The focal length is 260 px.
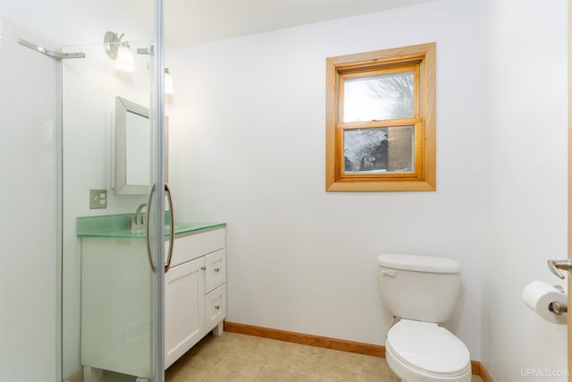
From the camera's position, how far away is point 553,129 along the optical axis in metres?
0.96

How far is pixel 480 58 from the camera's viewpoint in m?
1.61

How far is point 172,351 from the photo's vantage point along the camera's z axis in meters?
1.53

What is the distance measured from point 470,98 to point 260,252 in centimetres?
178

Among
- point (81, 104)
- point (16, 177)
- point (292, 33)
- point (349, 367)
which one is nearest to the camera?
point (16, 177)

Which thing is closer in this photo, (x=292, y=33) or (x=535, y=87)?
(x=535, y=87)

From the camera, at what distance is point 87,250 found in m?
1.20

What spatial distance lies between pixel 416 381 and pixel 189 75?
2.53m

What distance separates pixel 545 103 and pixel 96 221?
197 centimetres

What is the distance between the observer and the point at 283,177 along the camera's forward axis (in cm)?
200

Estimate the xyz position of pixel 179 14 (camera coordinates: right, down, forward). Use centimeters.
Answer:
(-76, -126, 186)

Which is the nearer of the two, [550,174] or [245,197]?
[550,174]

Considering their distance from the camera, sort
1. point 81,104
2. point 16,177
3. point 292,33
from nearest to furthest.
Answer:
point 16,177
point 81,104
point 292,33

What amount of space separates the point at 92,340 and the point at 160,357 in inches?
12.7

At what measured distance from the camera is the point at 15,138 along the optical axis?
938 millimetres

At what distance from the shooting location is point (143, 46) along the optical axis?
3.97ft

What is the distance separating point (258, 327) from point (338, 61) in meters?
2.10

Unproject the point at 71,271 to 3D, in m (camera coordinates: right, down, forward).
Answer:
(-0.95, 0.36, 1.15)

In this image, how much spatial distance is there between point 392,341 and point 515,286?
63 cm

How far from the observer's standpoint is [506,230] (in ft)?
4.33

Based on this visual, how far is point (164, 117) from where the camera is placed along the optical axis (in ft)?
3.90

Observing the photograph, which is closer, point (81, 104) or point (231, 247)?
point (81, 104)

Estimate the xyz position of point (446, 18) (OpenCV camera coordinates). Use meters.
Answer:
(1.03, -1.11, 1.68)
